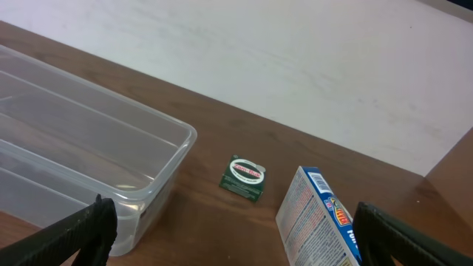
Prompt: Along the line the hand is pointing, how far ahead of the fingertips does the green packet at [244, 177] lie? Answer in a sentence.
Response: The approach-axis offset between the TCP and the green packet at [244, 177] is 0.223 m.

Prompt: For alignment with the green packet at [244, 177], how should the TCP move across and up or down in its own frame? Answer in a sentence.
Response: To center the green packet at [244, 177] on the tool axis, the gripper moves 0.013 m right and 0.137 m down.

